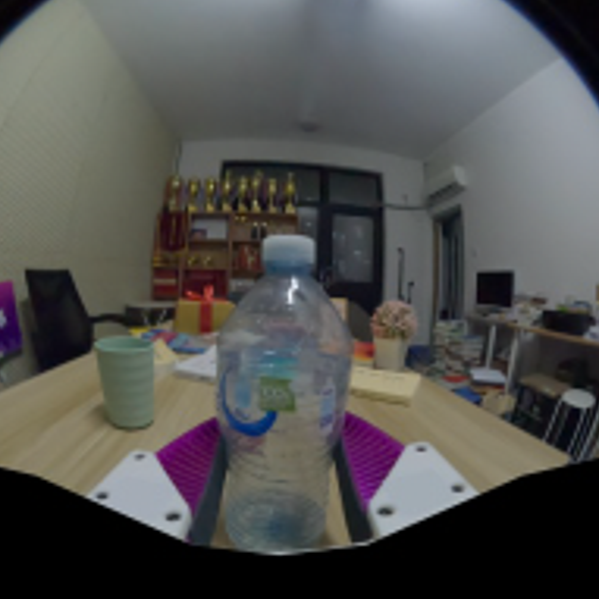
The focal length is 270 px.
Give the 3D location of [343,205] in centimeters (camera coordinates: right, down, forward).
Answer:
(64.7, -135.7, 377.2)

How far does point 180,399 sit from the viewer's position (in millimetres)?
394

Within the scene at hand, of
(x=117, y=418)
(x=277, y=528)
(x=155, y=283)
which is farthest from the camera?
(x=155, y=283)

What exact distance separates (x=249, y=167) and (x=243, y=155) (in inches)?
8.84

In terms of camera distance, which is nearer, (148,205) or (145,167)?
(145,167)

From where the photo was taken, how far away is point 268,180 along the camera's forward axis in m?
3.45

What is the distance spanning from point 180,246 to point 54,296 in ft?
7.36

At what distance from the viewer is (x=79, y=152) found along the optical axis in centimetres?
132.2

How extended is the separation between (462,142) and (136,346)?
12.594 feet

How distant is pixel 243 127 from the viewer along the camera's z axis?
311.5cm

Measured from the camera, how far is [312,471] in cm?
10.4

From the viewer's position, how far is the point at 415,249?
391.8 centimetres

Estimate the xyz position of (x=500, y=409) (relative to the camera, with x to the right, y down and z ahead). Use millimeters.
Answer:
(1351, 707, 1317)

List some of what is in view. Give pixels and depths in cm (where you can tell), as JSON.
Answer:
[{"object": "clear plastic water bottle", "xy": [280, 381]}, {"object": "shelf", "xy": [217, 239], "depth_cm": 333.4}, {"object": "black office chair", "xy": [58, 312], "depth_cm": 110.8}, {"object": "wooden table", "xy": [54, 428]}, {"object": "pale green cup", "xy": [127, 381], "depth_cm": 26.3}]

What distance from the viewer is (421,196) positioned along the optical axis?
12.696 feet

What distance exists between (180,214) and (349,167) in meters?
2.50

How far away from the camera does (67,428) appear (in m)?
0.22

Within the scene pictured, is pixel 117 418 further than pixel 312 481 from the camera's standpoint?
Yes
